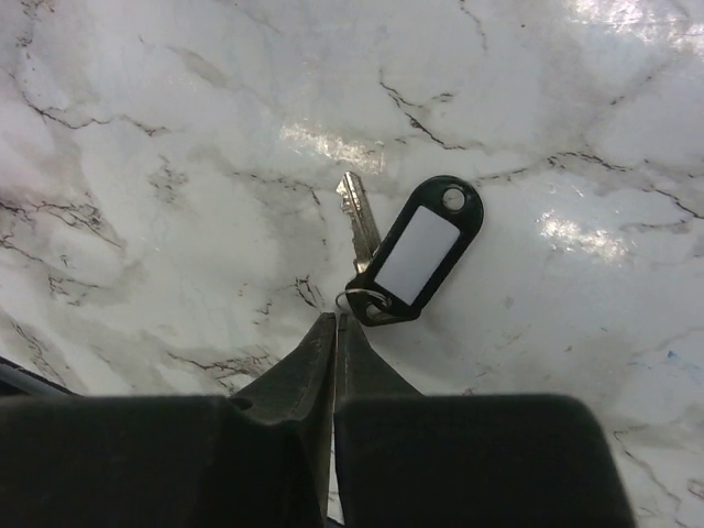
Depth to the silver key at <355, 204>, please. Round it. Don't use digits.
Thirteen centimetres.

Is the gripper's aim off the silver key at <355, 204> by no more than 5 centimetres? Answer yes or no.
Yes.

